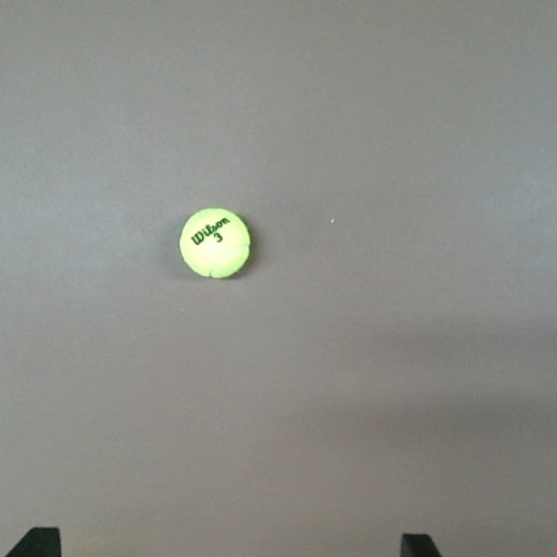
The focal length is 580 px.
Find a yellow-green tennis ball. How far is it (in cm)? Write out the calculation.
Location: (214, 238)
Edge pixels: (215, 208), (215, 277)
Size in pixels = 277 - 208 = 69 px
Actual size ~ 6.6 cm
Distance from the camera = focal length * actual size / size in pixels = 580 * 6.6 / 69 = 55.5 cm
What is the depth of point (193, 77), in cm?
58.8
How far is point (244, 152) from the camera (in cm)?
59.7
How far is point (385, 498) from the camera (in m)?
0.644
